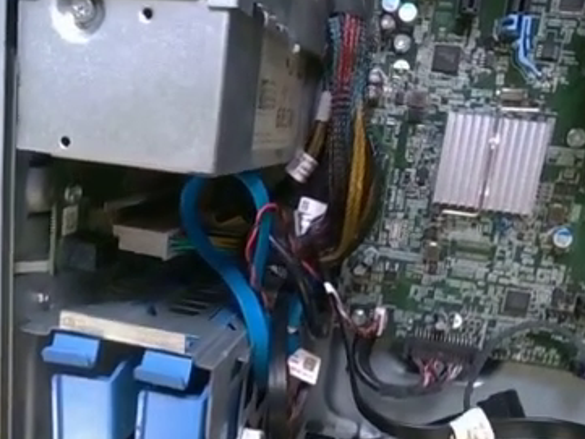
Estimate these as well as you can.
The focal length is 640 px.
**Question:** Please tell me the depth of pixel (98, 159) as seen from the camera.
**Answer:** 18 centimeters.

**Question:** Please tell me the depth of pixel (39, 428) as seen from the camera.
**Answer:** 23 centimeters.

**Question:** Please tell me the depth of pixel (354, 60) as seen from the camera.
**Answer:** 23 centimeters.

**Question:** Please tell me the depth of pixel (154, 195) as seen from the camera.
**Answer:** 26 centimeters.

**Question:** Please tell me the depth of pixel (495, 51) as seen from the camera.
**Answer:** 29 centimeters.

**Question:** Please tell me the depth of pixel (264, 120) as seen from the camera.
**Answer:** 23 centimeters.

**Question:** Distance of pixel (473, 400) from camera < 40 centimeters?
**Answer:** Yep.

